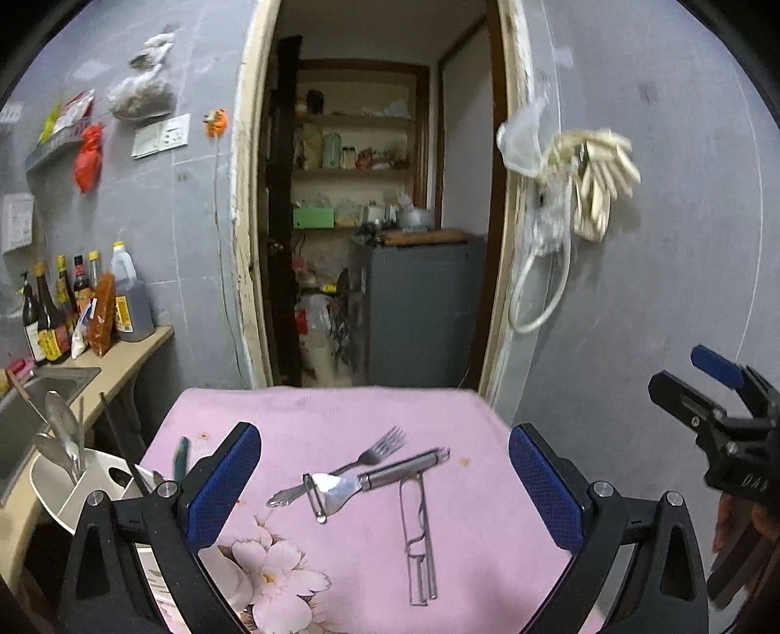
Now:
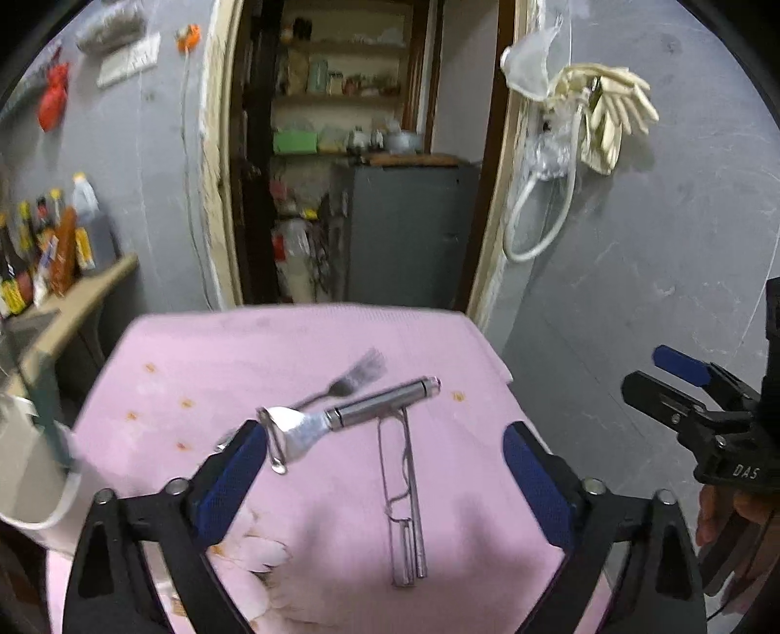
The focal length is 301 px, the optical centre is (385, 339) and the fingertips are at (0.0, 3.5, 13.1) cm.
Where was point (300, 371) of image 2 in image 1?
[336, 445]
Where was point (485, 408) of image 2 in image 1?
[487, 471]
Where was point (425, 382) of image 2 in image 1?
[437, 451]
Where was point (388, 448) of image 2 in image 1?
[408, 504]
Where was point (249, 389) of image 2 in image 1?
[293, 459]
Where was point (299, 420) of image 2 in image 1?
[335, 483]
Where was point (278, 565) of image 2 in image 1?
[320, 591]
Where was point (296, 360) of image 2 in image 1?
[332, 435]
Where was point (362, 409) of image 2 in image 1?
[387, 474]
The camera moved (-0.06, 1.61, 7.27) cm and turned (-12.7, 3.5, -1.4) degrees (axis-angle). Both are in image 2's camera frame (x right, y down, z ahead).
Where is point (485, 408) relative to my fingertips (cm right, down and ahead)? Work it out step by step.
Same point in image 1: (487, 471)
Lens distortion: too large to triangulate
Depth by eye ≈ 27.7 cm
Right of the camera ≈ 9.7 cm
Down from the camera ≈ 6.7 cm
Offset = (right, down, depth) − fingertips = (9.7, 6.7, 27.7) − (0.0, 3.5, 13.1) = (9.7, 3.2, 14.6) cm
Between the fingers? no
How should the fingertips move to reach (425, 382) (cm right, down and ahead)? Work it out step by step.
Same point in image 1: (437, 451)
Lens distortion: too large to triangulate
Depth by eye ≈ 27.9 cm
Right of the camera = (x − centre x) × depth / focal length = (425 − 385) × 27.9 / 301 = 3.7 cm
Down from the camera = (y − centre y) × depth / focal length = (382 − 339) × 27.9 / 301 = 4.0 cm
Offset = (right, down, depth) − fingertips = (3.7, 4.0, 27.9) − (0.0, 3.5, 13.1) = (3.7, 0.5, 14.8) cm
Between the fingers? no
